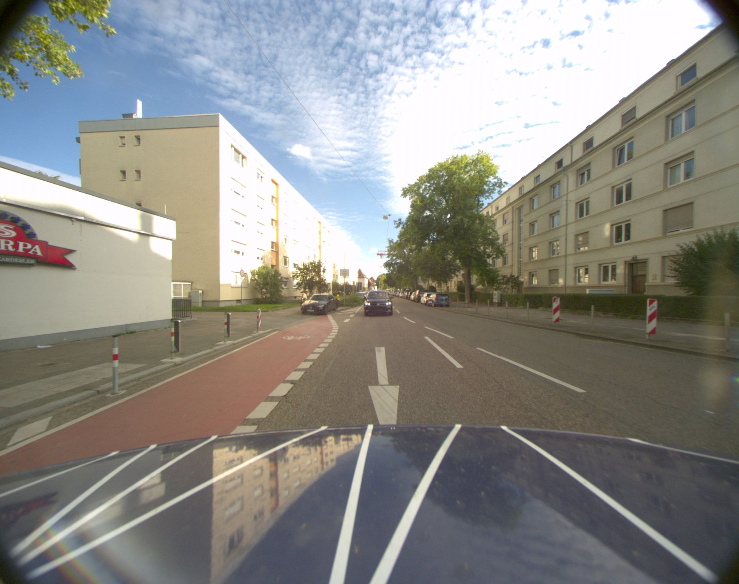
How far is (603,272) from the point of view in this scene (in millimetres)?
21605

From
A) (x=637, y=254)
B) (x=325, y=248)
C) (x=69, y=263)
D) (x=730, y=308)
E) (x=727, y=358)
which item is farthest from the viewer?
(x=325, y=248)

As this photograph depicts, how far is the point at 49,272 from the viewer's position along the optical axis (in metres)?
6.88

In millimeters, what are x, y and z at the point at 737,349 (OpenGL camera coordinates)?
(9689, -1451, -6863)

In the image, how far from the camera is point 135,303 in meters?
9.10

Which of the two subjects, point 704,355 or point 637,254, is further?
point 637,254

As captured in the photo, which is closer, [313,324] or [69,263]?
[69,263]

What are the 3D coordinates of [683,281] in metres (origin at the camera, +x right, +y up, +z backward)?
(14.28, 0.61, -11.85)

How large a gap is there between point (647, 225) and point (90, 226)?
29213mm

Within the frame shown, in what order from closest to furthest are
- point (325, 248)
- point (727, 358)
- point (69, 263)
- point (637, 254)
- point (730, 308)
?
point (727, 358)
point (69, 263)
point (730, 308)
point (637, 254)
point (325, 248)

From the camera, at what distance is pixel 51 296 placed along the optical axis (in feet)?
22.6

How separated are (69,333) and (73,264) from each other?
1.95 metres

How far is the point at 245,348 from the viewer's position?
805 cm

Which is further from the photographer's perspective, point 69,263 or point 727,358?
point 69,263

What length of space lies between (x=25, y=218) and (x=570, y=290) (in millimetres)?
33400

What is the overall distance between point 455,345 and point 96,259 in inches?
443

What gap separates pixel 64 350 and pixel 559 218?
117 feet

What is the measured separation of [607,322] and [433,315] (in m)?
8.71

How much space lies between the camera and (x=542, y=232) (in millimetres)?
29169

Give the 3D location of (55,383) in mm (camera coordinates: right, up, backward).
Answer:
(-5811, -1629, -4785)

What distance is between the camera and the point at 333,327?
12.6 metres

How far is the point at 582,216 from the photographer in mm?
25053

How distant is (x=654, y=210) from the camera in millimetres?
17329
